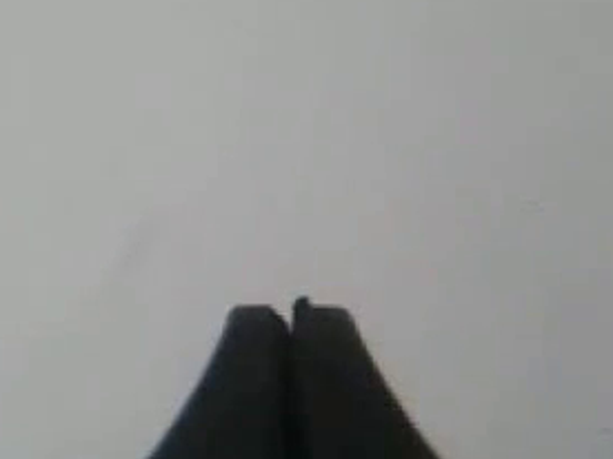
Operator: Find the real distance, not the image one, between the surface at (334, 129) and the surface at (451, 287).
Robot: Approx. 0.109 m
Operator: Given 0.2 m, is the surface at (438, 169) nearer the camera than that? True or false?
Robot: False
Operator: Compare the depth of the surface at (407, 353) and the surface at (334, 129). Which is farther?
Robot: The surface at (334, 129)
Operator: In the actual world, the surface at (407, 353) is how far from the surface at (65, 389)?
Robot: Approx. 0.138 m
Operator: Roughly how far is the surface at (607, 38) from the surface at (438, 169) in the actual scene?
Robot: Approx. 0.136 m
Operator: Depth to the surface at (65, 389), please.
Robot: Approx. 0.444 m
